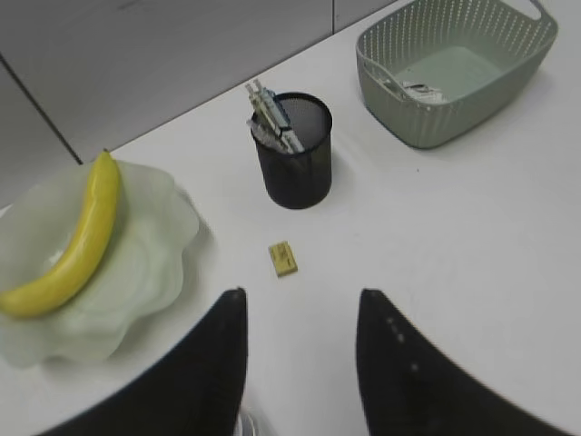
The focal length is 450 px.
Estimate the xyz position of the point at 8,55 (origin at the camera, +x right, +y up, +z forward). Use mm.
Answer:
(-271, 140, 432)

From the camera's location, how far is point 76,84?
49.0 centimetres

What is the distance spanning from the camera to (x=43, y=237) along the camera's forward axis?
0.481 metres

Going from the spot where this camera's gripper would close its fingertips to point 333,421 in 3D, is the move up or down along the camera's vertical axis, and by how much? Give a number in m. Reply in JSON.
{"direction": "down", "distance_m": 0.152}

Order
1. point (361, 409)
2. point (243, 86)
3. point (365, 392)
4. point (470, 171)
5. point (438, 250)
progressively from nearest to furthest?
point (365, 392), point (361, 409), point (438, 250), point (470, 171), point (243, 86)

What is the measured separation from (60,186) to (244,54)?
0.279 m

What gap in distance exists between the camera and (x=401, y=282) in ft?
1.448

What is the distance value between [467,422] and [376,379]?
0.114 feet

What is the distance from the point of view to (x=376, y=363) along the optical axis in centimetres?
9.7

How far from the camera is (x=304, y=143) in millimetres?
484

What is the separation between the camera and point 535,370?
1.280 ft

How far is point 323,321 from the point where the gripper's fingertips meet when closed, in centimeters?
31.9

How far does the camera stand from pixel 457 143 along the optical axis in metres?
0.521

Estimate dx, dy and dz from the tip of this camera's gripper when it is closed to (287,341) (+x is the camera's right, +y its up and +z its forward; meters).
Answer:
(-0.006, -0.097, 0.301)

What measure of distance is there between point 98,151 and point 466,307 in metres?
0.461

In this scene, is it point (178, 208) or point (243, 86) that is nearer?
point (178, 208)

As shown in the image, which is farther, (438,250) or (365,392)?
(438,250)

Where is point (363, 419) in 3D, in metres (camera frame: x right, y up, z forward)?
(0.062, -0.185, 0.383)

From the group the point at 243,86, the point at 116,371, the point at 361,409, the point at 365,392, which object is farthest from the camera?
the point at 243,86

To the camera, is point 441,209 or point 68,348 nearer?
point 68,348

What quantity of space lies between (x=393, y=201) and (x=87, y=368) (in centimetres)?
34.9

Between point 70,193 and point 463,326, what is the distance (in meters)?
0.422

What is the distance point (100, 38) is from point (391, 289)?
0.394 meters

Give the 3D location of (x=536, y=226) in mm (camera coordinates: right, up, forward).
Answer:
(250, -26, 459)

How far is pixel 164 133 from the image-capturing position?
573mm

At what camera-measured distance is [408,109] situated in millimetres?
473

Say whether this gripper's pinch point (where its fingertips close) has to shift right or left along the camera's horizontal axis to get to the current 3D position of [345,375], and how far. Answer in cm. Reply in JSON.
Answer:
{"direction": "right", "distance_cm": 4.6}
